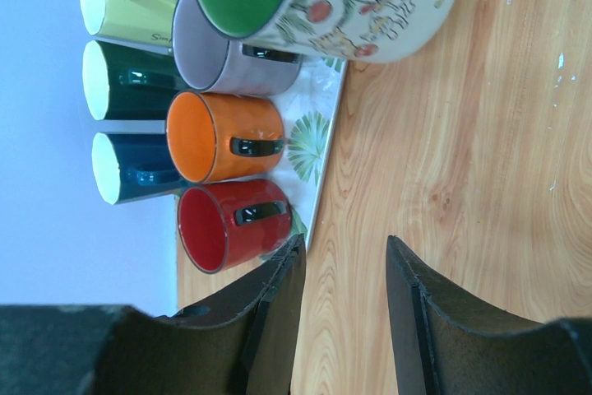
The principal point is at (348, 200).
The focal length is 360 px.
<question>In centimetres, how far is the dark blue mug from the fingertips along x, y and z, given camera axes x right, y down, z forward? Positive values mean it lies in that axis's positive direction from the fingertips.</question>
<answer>(-22.9, -5.0, 23.2)</answer>
